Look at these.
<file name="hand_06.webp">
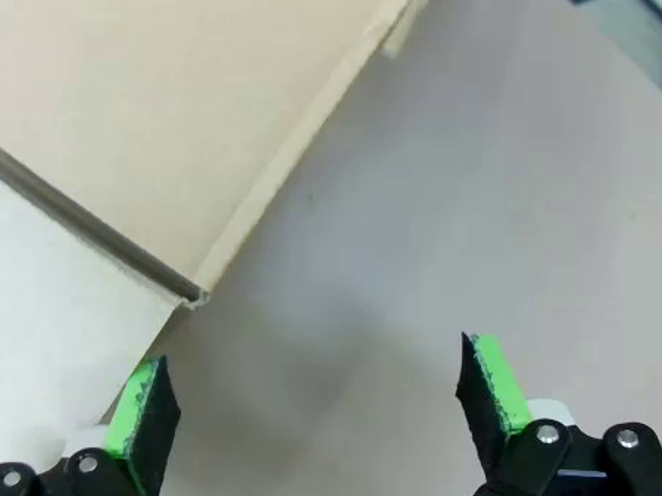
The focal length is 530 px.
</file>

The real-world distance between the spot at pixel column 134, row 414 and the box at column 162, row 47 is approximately 96 millimetres.
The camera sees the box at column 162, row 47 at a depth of 136 millimetres.
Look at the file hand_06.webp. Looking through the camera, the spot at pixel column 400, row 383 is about 253 millimetres away.
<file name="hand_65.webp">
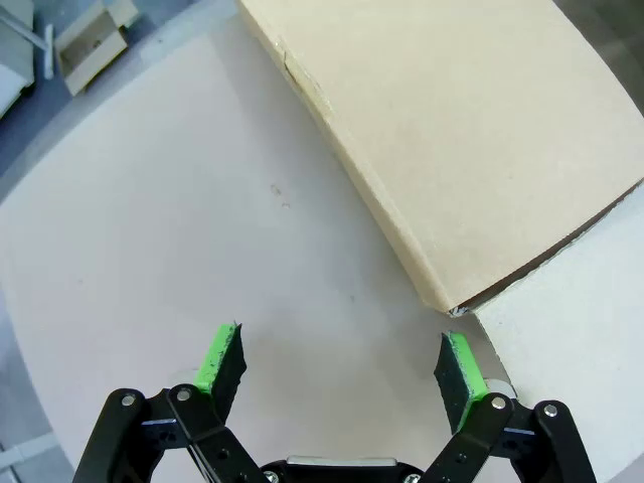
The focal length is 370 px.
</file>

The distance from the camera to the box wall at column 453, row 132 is 132 millimetres.
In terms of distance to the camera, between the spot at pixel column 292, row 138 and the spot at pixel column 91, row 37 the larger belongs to the spot at pixel column 91, row 37.
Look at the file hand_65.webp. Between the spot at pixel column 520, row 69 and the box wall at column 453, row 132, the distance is 48 millimetres.
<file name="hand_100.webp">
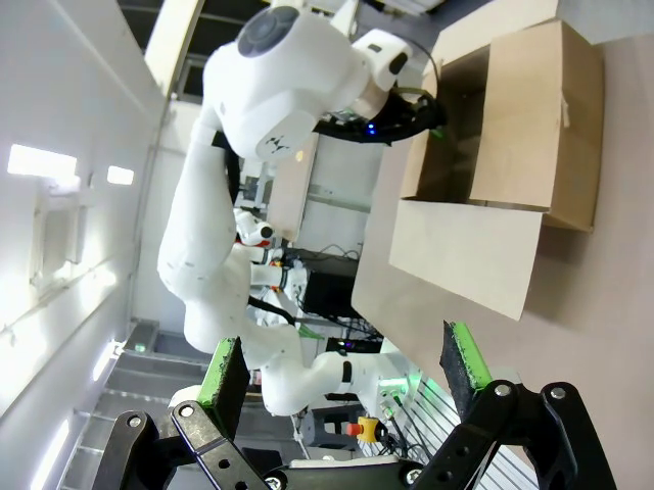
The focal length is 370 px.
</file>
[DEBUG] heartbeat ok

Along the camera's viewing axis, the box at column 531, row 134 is 372 millimetres out.
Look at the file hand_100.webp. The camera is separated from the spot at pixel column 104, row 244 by 3816 millimetres.
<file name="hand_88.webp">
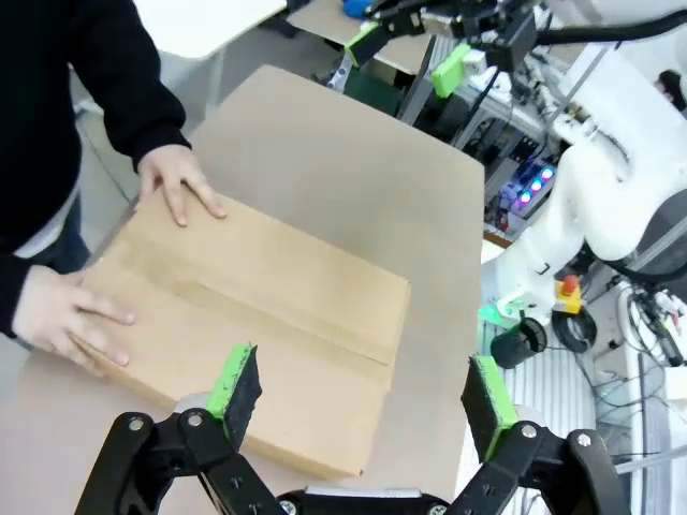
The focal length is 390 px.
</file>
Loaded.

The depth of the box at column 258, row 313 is 412 millimetres.
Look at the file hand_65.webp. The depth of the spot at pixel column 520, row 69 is 129 millimetres.
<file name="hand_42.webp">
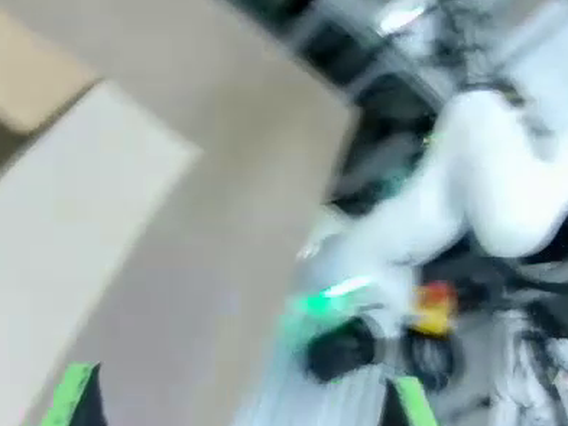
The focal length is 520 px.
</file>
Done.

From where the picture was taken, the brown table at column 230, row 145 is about 711 millimetres away.
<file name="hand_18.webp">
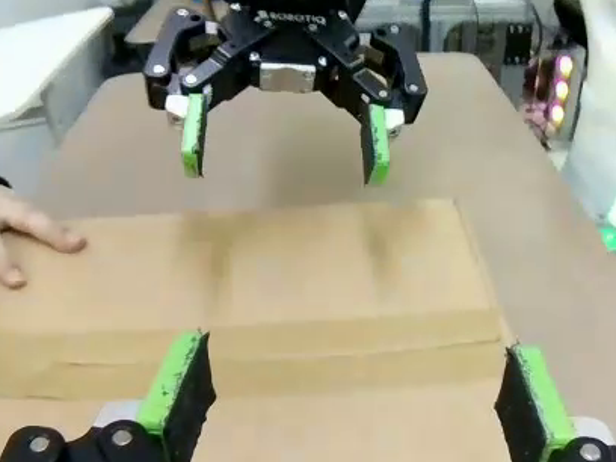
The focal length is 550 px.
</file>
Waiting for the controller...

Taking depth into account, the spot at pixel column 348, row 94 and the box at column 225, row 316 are 137 millimetres apart.
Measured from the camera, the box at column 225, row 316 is 287 millimetres away.
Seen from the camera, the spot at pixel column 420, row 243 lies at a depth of 320 millimetres.
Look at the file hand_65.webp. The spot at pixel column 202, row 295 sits 253 millimetres from the camera.
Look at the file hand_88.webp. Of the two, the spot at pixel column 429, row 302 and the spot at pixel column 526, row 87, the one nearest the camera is the spot at pixel column 429, row 302.
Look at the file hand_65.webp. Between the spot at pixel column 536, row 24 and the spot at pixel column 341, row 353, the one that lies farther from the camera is the spot at pixel column 341, row 353.
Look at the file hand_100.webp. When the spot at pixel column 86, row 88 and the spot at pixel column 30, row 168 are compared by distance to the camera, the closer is the spot at pixel column 30, row 168.
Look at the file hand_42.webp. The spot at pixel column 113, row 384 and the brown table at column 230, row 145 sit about 371 millimetres from each other.
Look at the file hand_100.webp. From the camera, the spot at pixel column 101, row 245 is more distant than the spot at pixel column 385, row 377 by 2782 millimetres.
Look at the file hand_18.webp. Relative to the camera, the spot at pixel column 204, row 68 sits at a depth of 277 millimetres.
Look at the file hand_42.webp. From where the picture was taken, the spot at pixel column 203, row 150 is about 676 millimetres away.
